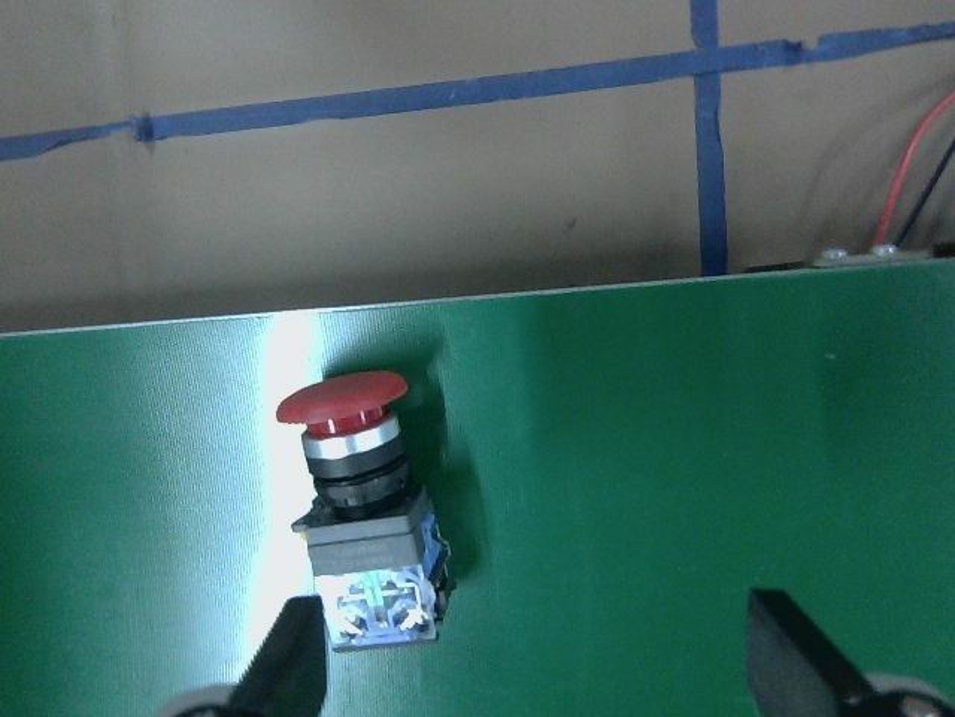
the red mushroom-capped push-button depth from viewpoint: 203mm.
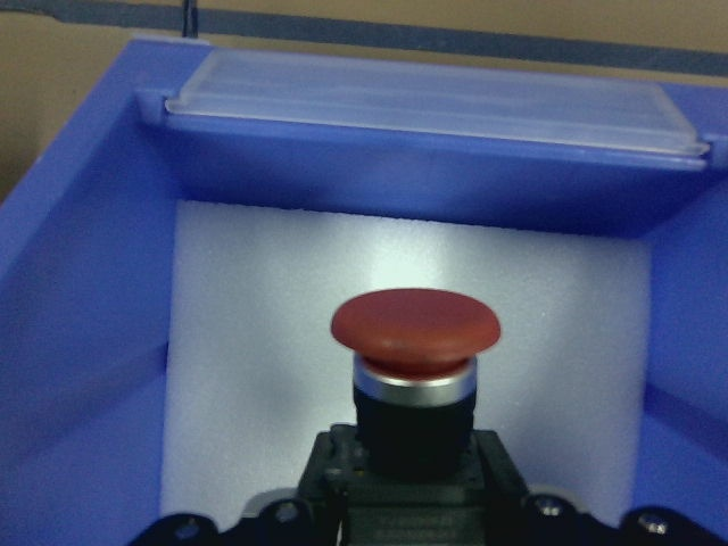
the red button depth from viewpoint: 126mm.
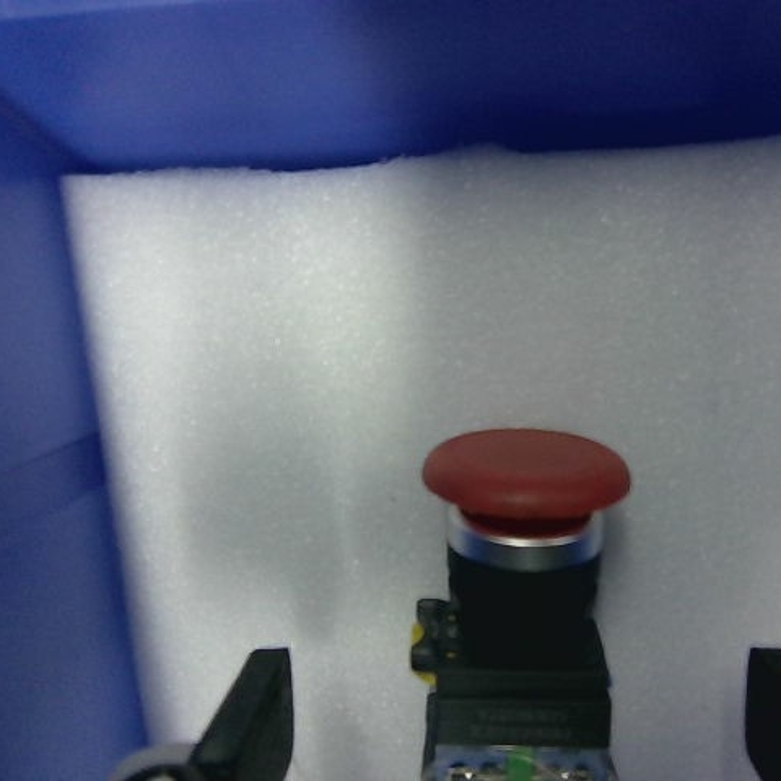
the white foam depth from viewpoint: 156mm.
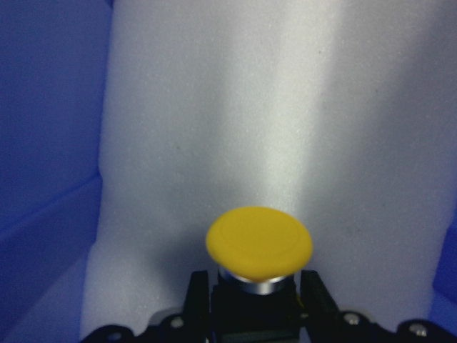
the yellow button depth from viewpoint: 134mm.
